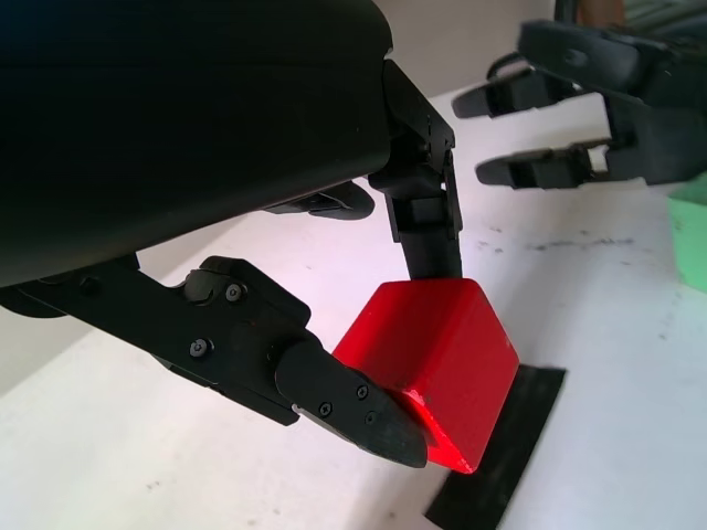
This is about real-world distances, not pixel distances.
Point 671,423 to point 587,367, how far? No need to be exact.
4 cm

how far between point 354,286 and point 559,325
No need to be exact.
16 cm

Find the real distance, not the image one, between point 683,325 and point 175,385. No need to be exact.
32 cm

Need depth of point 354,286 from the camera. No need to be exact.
33 cm

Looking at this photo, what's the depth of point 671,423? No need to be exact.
15 cm

